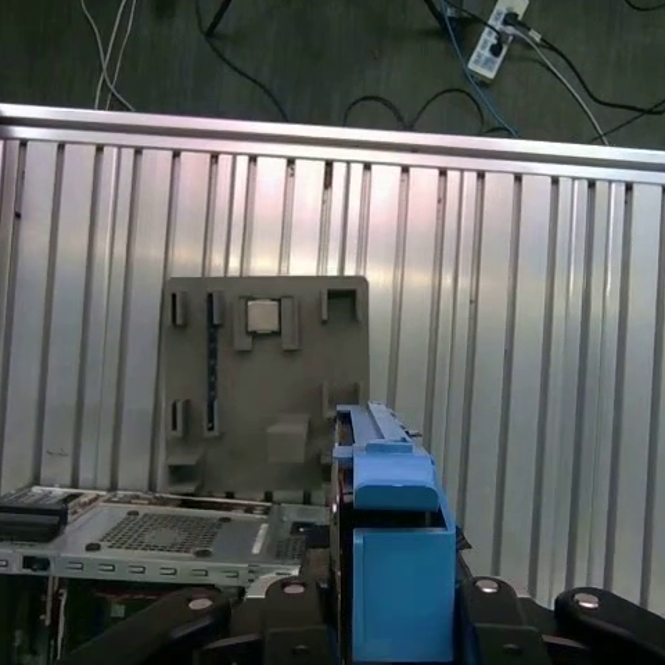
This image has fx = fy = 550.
> Tell me the width of the grey fixture plate in the real world. Use meters. Roughly is fine. Answer in JSON.
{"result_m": 0.21}
> Estimate the distance from the camera to the grey fixture plate. Use meters. Roughly is fine. Answer in JSON.
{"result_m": 0.56}
> What is the Euclidean distance between the ribbed bench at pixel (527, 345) and the grey fixture plate at pixel (265, 373) in meters? Roughly is fine. Answer in JSON.
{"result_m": 0.27}
